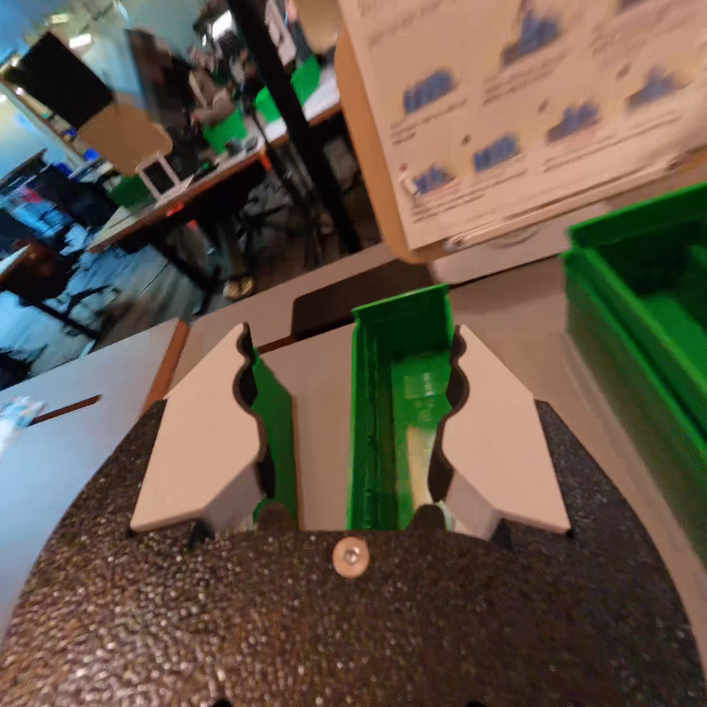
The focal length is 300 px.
the small green bin at pixel x=401, y=401 observed depth - 36.5 centimetres
depth of point x=496, y=61 - 26.6 centimetres
farther target (point x=548, y=211, point x=14, y=570) - point x=14, y=570
estimated depth of point x=144, y=489 - 6.4 centimetres
Euclidean the small green bin at pixel x=401, y=401–point x=548, y=211 - 25.3 centimetres
